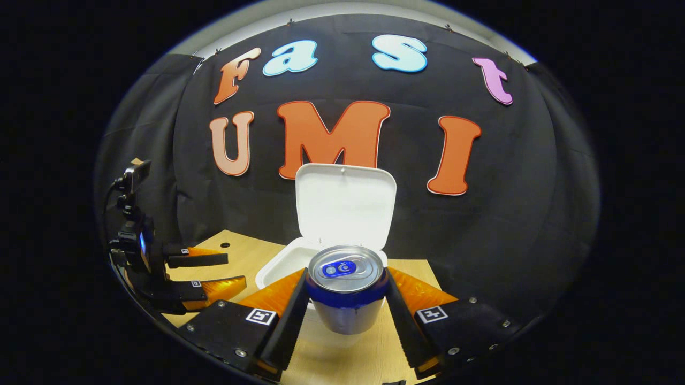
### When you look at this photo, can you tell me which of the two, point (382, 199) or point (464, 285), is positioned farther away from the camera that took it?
point (464, 285)

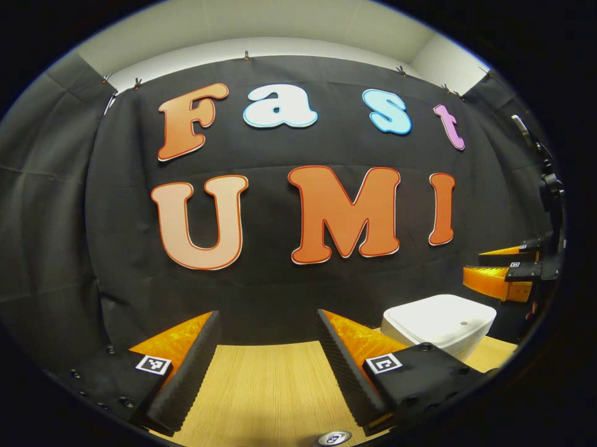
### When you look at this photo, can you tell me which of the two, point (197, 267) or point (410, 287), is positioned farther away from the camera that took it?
point (410, 287)

